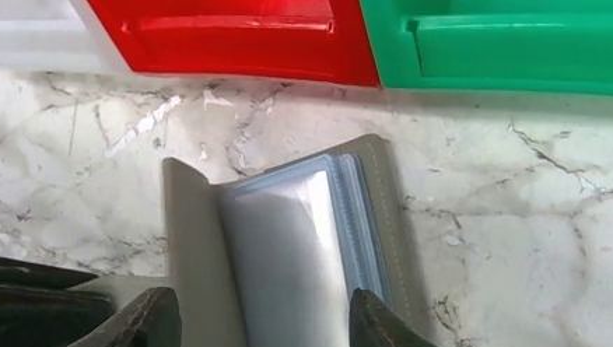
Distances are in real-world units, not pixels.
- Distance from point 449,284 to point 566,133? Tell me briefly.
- The distance separating point 566,133 and point 449,284 is roughly 68 mm.
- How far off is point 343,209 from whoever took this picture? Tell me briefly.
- Measured from the camera, point 343,209 is 234 mm away.
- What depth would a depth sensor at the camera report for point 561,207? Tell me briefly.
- In camera coordinates, point 561,207 has a depth of 215 mm.
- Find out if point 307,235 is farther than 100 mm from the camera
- yes
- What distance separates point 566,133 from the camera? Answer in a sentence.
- From where the picture was taken, point 566,133 is about 216 mm away.
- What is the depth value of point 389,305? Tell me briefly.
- The camera sees point 389,305 at a depth of 228 mm.
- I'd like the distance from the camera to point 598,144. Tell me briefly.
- The z-distance from the camera to point 598,144 is 211 mm.
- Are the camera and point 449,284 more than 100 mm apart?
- yes
